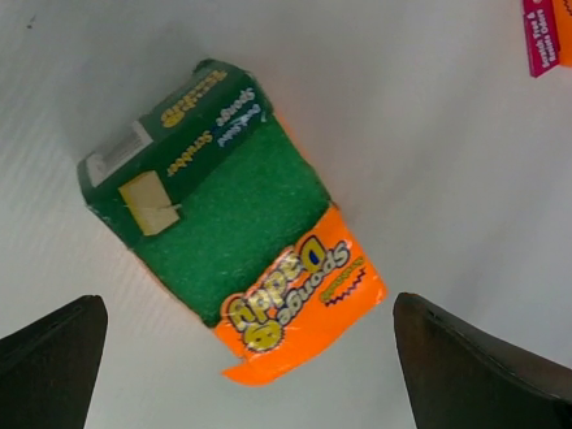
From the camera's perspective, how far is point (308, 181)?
0.627 ft

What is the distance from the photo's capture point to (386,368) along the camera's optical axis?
31.9 cm

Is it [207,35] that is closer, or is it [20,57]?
[20,57]

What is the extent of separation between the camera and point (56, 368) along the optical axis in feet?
0.358

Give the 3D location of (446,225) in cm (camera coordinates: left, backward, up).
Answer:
(-9.0, -29.3, -0.7)

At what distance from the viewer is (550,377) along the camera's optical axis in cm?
8.7

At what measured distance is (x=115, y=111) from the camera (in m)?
0.199

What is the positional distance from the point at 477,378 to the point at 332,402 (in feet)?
0.759

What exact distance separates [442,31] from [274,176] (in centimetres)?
12.0

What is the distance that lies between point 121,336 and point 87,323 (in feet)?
0.374

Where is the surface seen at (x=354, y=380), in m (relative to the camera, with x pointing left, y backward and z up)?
(-0.042, -0.312, -0.102)

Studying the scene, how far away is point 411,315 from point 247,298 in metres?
0.078

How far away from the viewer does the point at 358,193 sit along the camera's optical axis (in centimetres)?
26.0

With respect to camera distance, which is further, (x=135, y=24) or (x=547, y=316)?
(x=547, y=316)

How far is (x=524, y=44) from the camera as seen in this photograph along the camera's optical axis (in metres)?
0.268

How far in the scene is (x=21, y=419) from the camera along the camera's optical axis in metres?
0.091

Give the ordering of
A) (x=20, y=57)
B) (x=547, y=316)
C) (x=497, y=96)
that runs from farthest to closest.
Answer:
(x=547, y=316) > (x=497, y=96) > (x=20, y=57)

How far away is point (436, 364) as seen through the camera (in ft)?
0.386

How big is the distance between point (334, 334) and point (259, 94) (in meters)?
0.109

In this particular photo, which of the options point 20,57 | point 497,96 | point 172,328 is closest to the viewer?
point 20,57

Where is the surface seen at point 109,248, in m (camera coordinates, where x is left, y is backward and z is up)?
(0.078, -0.219, -0.015)

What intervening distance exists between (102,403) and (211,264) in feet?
0.383

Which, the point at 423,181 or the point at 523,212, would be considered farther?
the point at 523,212
